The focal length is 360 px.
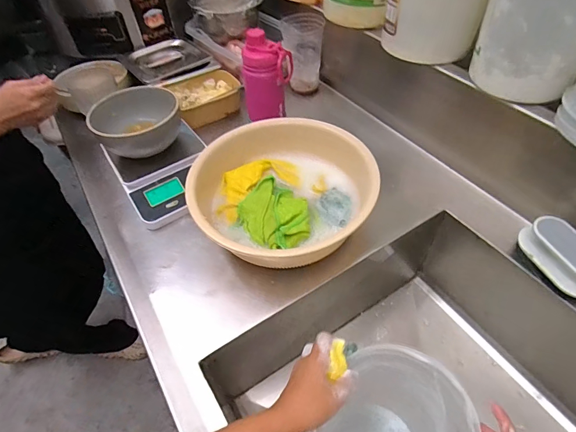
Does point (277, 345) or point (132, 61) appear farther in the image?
point (132, 61)

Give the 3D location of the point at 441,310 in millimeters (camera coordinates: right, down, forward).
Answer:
(281, 173, 667)

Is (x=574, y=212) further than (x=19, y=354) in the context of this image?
No

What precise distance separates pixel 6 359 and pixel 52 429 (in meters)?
0.323

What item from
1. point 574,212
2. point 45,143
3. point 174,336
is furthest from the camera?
point 45,143

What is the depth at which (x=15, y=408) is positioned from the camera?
1.260 m

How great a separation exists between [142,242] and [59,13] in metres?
0.646

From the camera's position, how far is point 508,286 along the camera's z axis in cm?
56.2

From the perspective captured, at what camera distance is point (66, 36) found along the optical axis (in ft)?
2.868

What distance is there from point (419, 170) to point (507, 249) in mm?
207

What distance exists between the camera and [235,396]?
59.3 cm

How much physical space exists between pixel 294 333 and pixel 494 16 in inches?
20.30

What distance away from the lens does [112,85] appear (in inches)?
28.24

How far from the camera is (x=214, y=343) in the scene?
0.464 metres

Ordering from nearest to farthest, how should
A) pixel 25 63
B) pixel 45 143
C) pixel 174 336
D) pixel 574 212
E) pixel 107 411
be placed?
pixel 174 336 → pixel 574 212 → pixel 45 143 → pixel 25 63 → pixel 107 411

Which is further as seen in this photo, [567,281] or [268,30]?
[268,30]

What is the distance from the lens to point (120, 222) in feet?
1.937

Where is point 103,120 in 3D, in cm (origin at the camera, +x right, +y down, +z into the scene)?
(-32.3, -16.6, 63.4)

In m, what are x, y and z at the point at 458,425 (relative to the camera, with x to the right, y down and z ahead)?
(0.194, 0.239, 0.413)

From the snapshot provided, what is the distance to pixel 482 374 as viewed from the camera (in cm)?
61.8

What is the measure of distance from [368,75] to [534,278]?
56.6 centimetres

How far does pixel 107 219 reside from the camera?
1.986ft

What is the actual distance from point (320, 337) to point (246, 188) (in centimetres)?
26.8
